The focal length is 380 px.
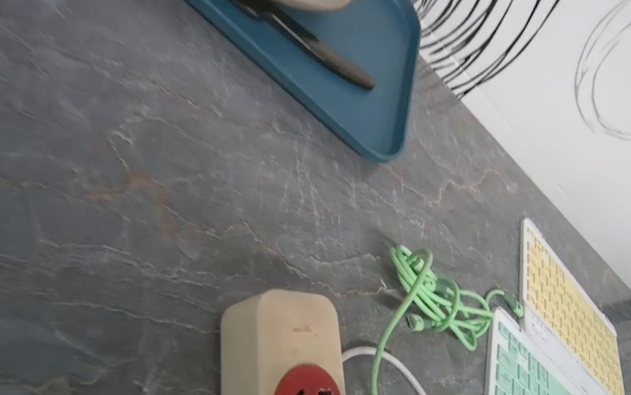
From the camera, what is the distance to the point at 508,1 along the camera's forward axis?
0.409 meters

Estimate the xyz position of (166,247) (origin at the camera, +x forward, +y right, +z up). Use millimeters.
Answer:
(173, -64, -21)

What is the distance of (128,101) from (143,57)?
2.7 cm

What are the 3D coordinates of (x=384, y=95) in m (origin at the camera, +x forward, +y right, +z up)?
(0.328, 0.059, 0.078)

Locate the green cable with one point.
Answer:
[373,379]

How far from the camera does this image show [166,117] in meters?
0.201

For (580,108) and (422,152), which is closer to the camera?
(422,152)

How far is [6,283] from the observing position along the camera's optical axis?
0.137 meters

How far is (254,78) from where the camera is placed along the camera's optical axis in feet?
0.816

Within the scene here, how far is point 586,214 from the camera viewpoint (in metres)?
0.577

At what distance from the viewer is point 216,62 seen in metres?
0.235

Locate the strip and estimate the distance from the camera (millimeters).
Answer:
(277, 333), 151 millimeters

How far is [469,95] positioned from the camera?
48.4 centimetres

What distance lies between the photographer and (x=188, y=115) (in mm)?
209

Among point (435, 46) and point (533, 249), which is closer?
point (533, 249)

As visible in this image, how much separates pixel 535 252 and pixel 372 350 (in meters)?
0.288

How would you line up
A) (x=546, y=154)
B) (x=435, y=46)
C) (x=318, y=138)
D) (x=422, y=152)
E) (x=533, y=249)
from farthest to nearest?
(x=546, y=154) > (x=435, y=46) > (x=533, y=249) > (x=422, y=152) > (x=318, y=138)

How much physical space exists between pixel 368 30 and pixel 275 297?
0.874 ft

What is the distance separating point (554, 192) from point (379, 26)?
0.389 meters
